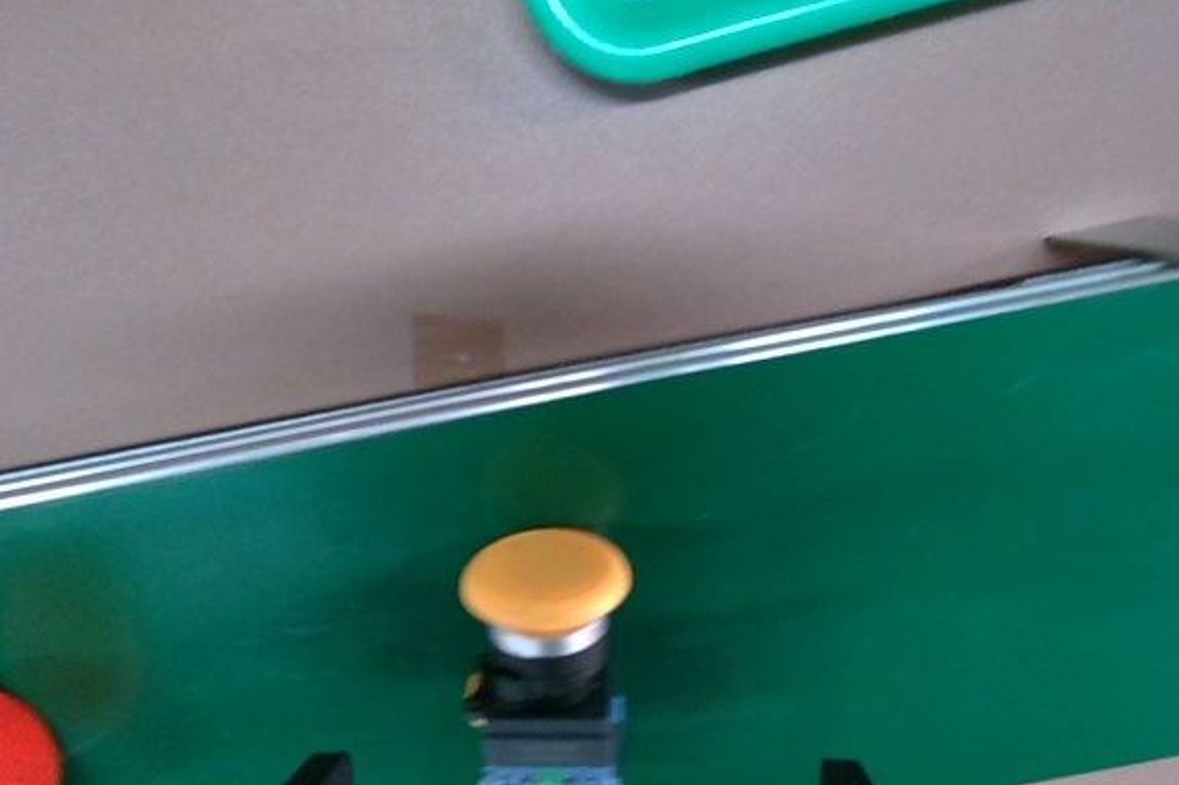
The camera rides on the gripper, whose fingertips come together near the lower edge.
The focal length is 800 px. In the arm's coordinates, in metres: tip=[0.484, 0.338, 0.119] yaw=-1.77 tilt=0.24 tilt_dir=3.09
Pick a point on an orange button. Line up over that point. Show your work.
Orange button: at (21, 755)
Going straight down, the gripper lands at: (595, 691)
Error right in the picture: about -0.156 m
Error up in the picture: about -0.026 m
Picture right, in the arm's axes = (cos(yaw), sin(yaw)) = (cos(-1.77), sin(-1.77)) = (-0.198, -0.980)
Picture up, in the arm's axes = (-sin(yaw), cos(yaw)) = (0.980, -0.198)
Move = error right * picture right + error up * picture up = -0.156 * (-0.198, -0.980) + (-0.026) * (0.980, -0.198) = (0.005, 0.158) m
New position = tip + move = (0.484, 0.338) + (0.005, 0.158) = (0.489, 0.496) m
Length of the move = sqrt(0.005^2 + 0.158^2) = 0.158 m
Already lined up (within 0.02 m)? 0.158 >= 0.02, so no
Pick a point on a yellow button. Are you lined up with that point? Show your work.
Yellow button: at (547, 580)
Going straight down, the gripper lands at: (595, 691)
Error right in the picture: about -0.010 m
Error up in the picture: about 0.026 m
Picture right, in the arm's axes = (cos(yaw), sin(yaw)) = (cos(-1.77), sin(-1.77)) = (-0.198, -0.980)
Picture up, in the arm's axes = (-sin(yaw), cos(yaw)) = (0.980, -0.198)
Move = error right * picture right + error up * picture up = -0.010 * (-0.198, -0.980) + 0.026 * (0.980, -0.198) = (0.027, 0.005) m
New position = tip + move = (0.484, 0.338) + (0.027, 0.005) = (0.511, 0.343) m
Length of the move = sqrt(0.027^2 + 0.005^2) = 0.027 m
Lined up (within 0.02 m)? 0.027 >= 0.02, so no
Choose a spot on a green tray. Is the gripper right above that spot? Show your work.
Green tray: at (625, 35)
Going straight down, the gripper lands at: (595, 691)
Error right in the picture: about 0.012 m
Error up in the picture: about 0.151 m
Picture right, in the arm's axes = (cos(yaw), sin(yaw)) = (cos(-1.77), sin(-1.77)) = (-0.198, -0.980)
Picture up, in the arm's axes = (-sin(yaw), cos(yaw)) = (0.980, -0.198)
Move = error right * picture right + error up * picture up = 0.012 * (-0.198, -0.980) + 0.151 * (0.980, -0.198) = (0.146, -0.042) m
New position = tip + move = (0.484, 0.338) + (0.146, -0.042) = (0.630, 0.296) m
Length of the move = sqrt(0.146^2 + (-0.042)^2) = 0.152 m
Lined up (within 0.02 m)? 0.152 >= 0.02, so no
